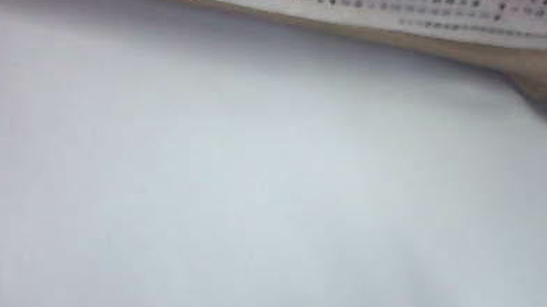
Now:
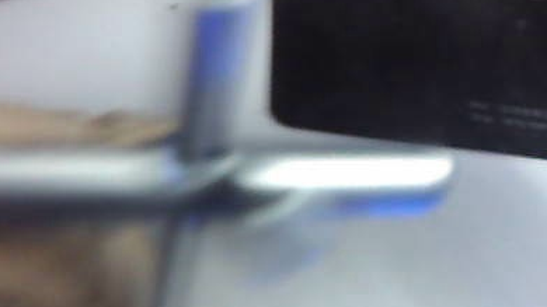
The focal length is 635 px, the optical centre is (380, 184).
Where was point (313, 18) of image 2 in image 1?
out of view
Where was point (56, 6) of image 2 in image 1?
out of view
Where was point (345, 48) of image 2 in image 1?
out of view
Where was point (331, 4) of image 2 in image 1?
out of view
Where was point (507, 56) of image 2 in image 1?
out of view
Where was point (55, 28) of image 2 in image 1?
out of view
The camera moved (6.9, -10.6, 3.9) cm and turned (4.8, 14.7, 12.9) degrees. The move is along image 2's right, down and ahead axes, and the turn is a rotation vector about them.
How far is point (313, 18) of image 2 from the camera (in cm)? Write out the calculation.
Same point in image 1: out of view, so can't triangulate
Depth: about 30.1 cm
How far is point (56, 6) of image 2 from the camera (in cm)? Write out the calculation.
Same point in image 1: out of view, so can't triangulate
Depth: about 26.0 cm
